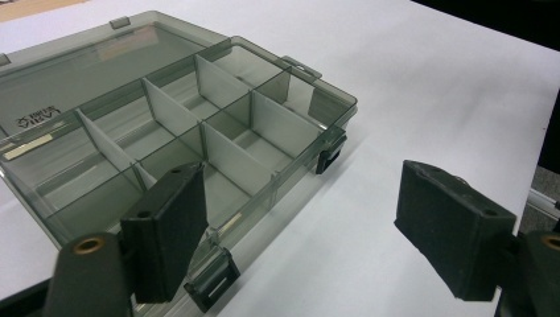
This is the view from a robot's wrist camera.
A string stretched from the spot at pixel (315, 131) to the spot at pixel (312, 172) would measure 40 millimeters.
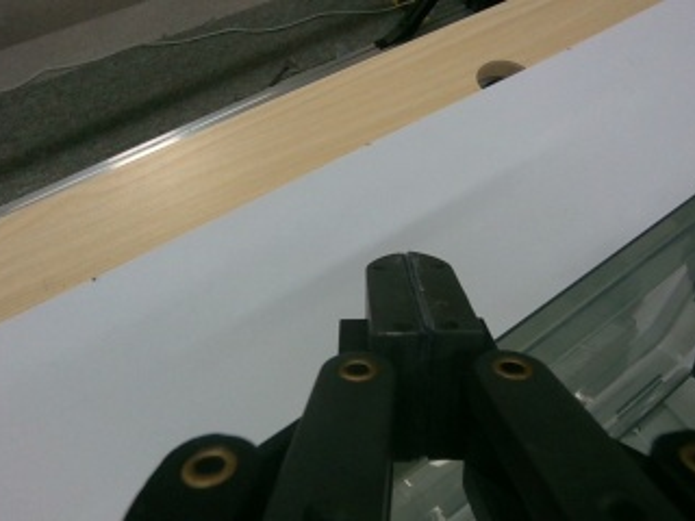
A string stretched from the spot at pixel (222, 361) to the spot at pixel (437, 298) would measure 203 millimeters.
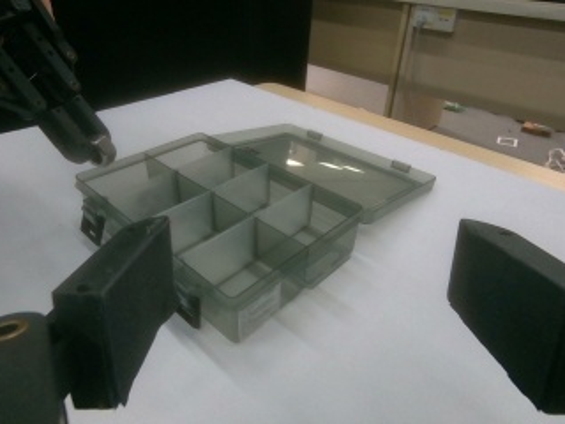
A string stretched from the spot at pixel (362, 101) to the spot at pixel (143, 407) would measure 2356 millimeters.
